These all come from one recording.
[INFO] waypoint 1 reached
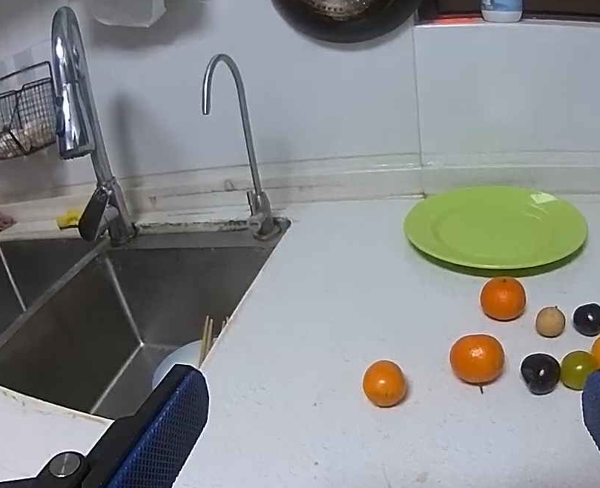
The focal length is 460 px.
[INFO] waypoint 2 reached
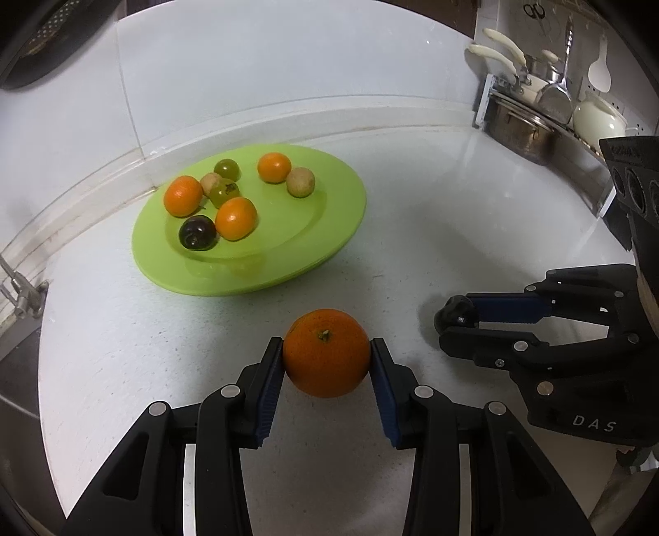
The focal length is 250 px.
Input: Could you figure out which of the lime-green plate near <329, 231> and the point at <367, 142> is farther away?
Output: point at <367, 142>
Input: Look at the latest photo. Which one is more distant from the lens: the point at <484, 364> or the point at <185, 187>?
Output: point at <185, 187>
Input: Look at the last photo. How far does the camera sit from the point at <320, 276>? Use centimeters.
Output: 17.6
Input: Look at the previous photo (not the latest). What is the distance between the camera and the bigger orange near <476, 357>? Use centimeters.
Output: 29.2
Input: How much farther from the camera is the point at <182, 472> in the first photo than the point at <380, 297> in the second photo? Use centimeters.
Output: 12.0
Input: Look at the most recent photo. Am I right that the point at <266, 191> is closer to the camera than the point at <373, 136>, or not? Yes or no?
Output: Yes.
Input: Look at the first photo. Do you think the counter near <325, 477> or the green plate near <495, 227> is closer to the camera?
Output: counter
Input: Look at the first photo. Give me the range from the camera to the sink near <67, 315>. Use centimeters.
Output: 63.4
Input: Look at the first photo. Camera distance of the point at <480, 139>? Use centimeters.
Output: 59.0
